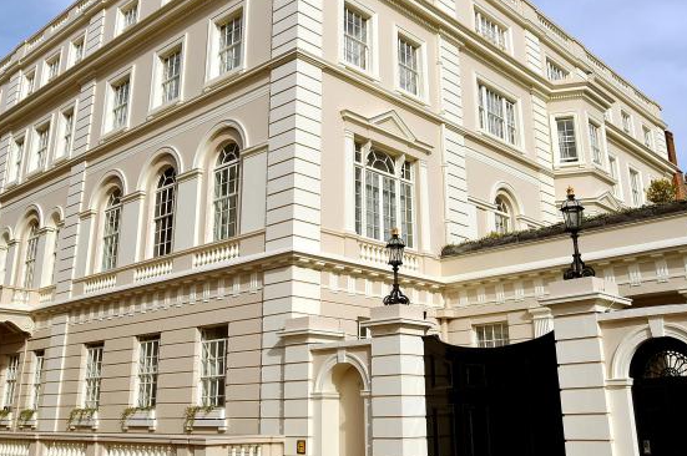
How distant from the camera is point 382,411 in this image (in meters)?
13.1

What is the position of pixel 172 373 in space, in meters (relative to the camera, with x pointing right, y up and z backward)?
(-4.36, -3.69, -18.36)

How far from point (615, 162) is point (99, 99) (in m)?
21.8

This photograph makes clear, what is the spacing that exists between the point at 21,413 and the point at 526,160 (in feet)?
62.4

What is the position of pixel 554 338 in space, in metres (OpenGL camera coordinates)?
(3.53, -1.83, -11.74)

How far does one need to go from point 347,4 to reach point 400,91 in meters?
2.92

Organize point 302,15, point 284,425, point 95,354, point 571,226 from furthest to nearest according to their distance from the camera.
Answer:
point 95,354
point 302,15
point 284,425
point 571,226

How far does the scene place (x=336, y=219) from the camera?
1721 centimetres

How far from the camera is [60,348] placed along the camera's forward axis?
22697 millimetres

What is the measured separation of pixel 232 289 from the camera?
17.2 meters

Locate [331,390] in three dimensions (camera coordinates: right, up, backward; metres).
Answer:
(-0.24, -3.32, -14.63)

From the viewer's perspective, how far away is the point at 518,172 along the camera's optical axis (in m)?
24.8

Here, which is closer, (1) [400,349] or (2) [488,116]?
(1) [400,349]

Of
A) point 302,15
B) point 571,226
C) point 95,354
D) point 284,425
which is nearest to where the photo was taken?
point 571,226

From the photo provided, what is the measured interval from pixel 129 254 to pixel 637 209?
1424 cm

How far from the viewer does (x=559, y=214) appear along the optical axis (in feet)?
86.9

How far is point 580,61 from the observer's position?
31486 millimetres

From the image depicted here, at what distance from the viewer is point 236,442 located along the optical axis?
13750mm

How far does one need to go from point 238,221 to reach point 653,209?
10.0 meters

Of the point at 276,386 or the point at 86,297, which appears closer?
the point at 276,386

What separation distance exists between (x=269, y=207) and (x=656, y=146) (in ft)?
91.1

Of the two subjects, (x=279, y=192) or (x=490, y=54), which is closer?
(x=279, y=192)

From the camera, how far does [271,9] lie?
1871cm
